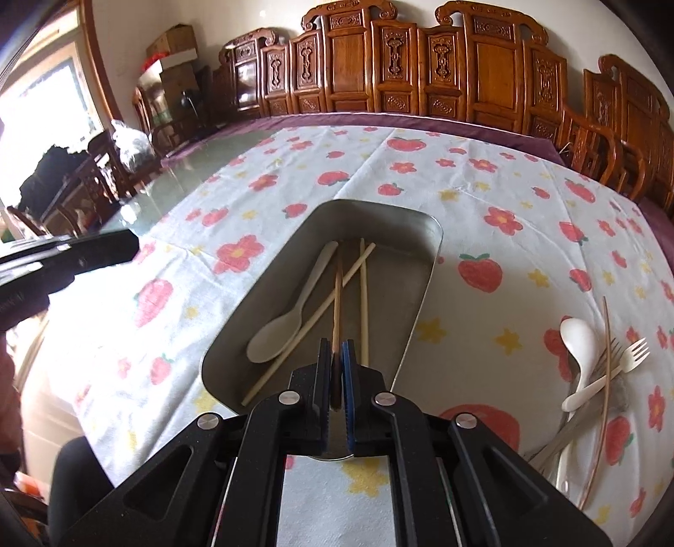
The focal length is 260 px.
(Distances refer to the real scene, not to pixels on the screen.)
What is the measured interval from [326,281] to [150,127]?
1859 mm

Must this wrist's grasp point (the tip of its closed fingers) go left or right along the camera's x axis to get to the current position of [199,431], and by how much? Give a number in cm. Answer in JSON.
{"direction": "left", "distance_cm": 4.1}

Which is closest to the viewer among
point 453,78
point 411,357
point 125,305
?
point 411,357

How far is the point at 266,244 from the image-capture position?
304 millimetres

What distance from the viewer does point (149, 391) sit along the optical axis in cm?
19.5

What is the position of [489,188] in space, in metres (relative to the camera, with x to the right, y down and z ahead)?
(0.231, -0.143, 0.321)

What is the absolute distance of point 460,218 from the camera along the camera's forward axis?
0.285m

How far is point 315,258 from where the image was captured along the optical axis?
256mm

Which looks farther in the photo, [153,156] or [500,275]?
[153,156]

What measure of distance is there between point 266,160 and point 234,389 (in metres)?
0.465

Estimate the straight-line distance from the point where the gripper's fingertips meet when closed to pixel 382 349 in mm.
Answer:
79

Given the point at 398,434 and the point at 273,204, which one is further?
the point at 273,204

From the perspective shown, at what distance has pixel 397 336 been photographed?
203 millimetres

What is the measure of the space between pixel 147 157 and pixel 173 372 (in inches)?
68.59

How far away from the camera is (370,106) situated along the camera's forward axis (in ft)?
3.381

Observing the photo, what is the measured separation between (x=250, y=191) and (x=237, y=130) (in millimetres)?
1145

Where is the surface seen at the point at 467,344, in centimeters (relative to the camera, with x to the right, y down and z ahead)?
(10.7, 4.9, 18.8)

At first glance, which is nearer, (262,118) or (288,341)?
(288,341)

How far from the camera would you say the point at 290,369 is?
0.196 metres

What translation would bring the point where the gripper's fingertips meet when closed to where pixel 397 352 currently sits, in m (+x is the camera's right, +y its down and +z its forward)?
(0.048, 0.017, 0.066)

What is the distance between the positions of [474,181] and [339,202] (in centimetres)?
24.4

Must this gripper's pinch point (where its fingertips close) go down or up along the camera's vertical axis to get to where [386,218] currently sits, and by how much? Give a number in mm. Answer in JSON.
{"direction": "up", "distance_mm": 98}

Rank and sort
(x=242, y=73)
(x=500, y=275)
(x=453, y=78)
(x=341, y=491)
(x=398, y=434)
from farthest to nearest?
(x=242, y=73)
(x=453, y=78)
(x=500, y=275)
(x=341, y=491)
(x=398, y=434)

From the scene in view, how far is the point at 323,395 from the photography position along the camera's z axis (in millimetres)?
84

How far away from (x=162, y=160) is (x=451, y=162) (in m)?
1.612

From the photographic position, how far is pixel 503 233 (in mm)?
259

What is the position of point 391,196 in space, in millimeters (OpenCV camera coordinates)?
(75, -119, 332)
